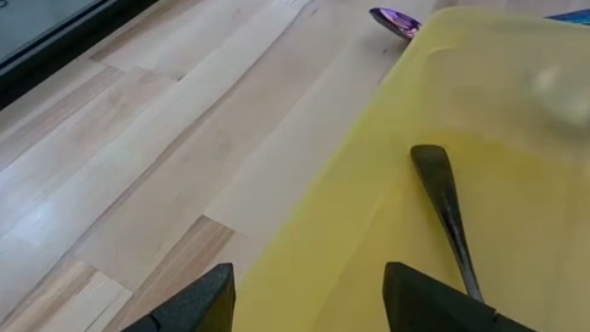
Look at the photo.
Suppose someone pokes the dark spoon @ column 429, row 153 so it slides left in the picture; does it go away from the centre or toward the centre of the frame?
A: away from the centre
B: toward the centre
B
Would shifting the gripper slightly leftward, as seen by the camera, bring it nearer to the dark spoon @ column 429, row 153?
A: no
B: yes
A
